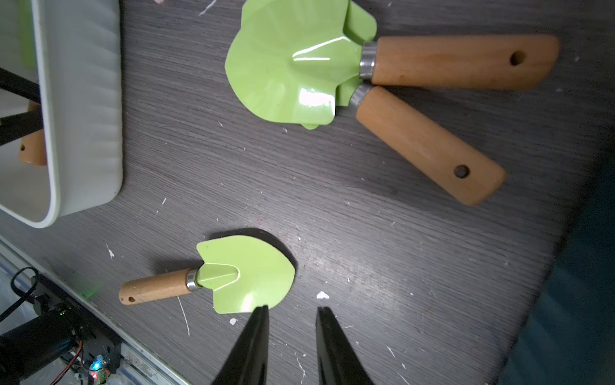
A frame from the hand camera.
* **the white tray near column 86, row 141 left-right offset:** left: 19.2 cm
* **the shovel near column 246, row 270 depth:** 19.4 cm
* **the white tray near column 86, row 141 depth (from camera):** 19.5 cm
* **the shovel near column 246, row 270 side-to-side offset:** left: 4.6 cm
